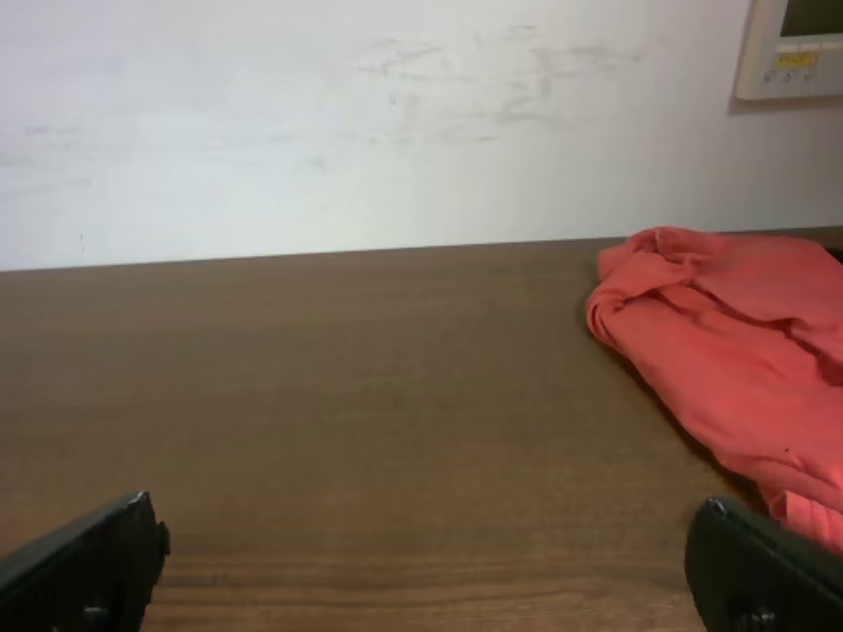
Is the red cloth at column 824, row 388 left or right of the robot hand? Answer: right
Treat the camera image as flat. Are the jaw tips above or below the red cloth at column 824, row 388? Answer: below
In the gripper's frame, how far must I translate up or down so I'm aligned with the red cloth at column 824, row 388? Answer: down: 12.5 centimeters
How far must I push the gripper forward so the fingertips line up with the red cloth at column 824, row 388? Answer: 24.5 centimeters
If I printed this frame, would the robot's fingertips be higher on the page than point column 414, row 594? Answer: yes
